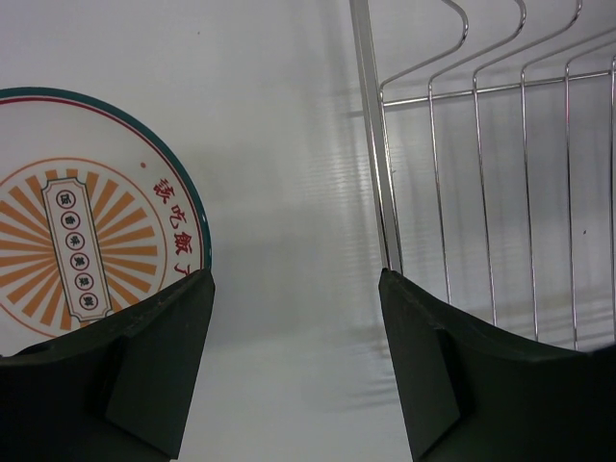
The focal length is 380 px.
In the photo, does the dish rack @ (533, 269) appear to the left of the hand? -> No.
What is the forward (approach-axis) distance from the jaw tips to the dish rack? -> 0.07 m.
